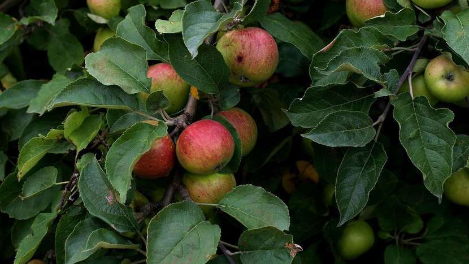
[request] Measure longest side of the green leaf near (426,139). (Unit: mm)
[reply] I'd guess 116 millimetres.
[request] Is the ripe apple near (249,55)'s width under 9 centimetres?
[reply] Yes.
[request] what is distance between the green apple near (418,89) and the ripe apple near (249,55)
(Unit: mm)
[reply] Approximately 196 millimetres.
